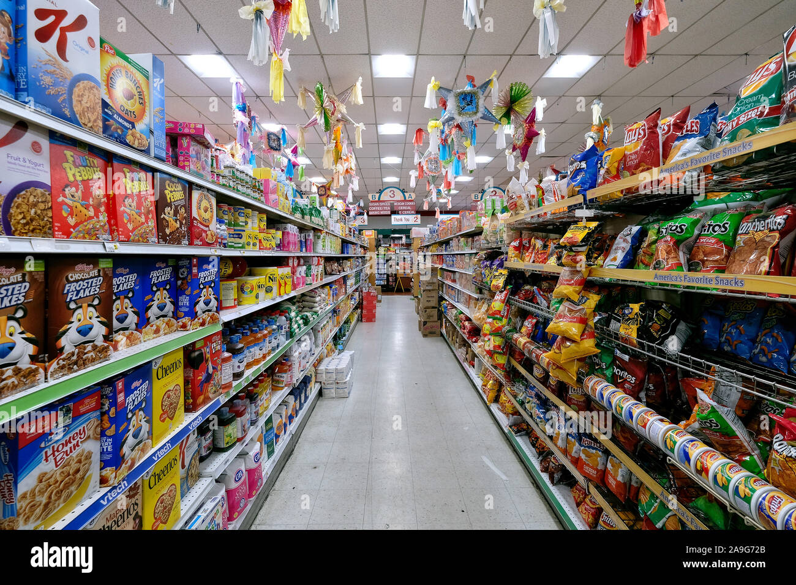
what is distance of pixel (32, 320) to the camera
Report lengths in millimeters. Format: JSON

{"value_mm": 910}

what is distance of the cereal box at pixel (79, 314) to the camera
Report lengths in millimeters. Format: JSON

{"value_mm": 1001}

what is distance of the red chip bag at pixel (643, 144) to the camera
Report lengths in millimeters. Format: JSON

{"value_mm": 1402}

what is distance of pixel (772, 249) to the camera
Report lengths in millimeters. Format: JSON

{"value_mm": 1008}

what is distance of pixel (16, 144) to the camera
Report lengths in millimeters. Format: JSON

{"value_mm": 849}

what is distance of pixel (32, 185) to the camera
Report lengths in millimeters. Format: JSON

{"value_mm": 875}

